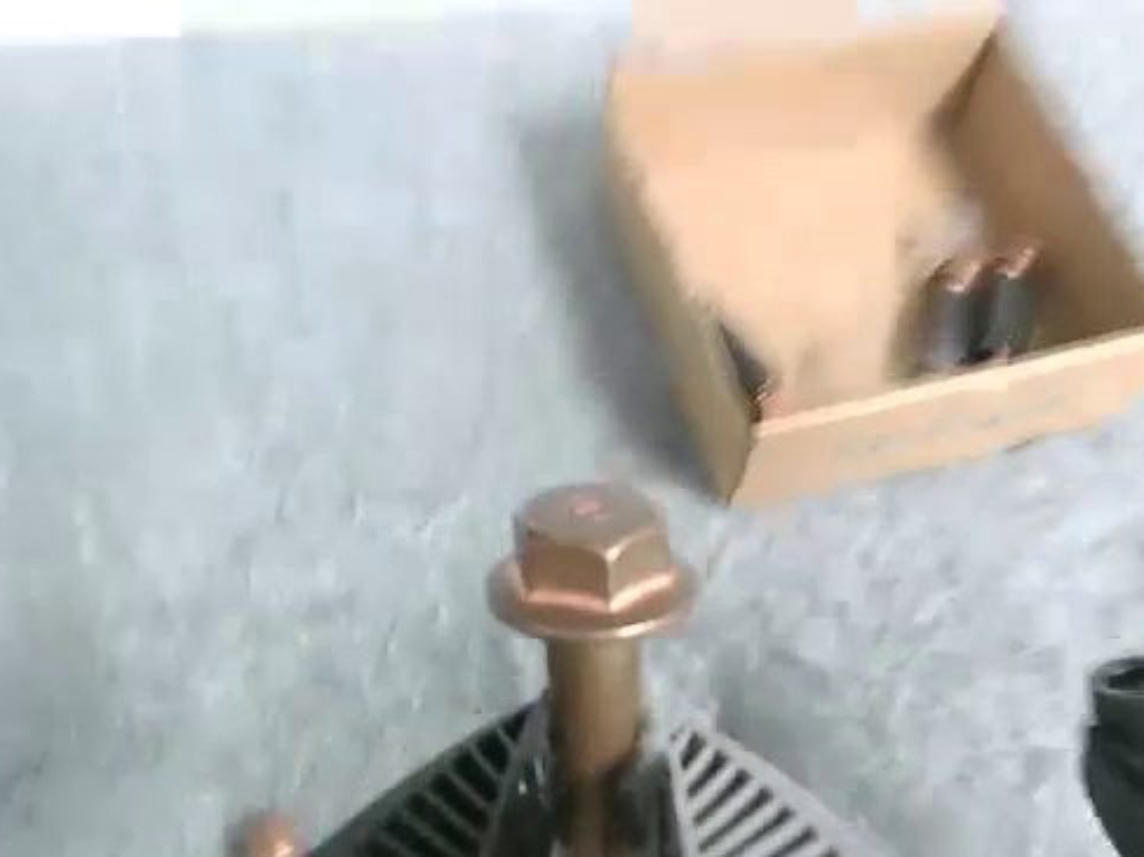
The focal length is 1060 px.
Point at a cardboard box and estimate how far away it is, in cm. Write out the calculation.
Pixel: (797, 170)
Edges: (635, 277), (1072, 155)
Span in pixels = sqrt((1072 - 635)^2 + (277 - 155)^2) = 454 px
True span: about 15.6 cm
Depth = focal length * true span / span in pixels = 1060 * 15.6 / 454 = 36.4 cm
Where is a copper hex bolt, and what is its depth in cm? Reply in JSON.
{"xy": [593, 581], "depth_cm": 10.5}
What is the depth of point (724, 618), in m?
0.32
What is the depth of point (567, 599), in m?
0.11
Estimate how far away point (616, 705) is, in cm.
11.3
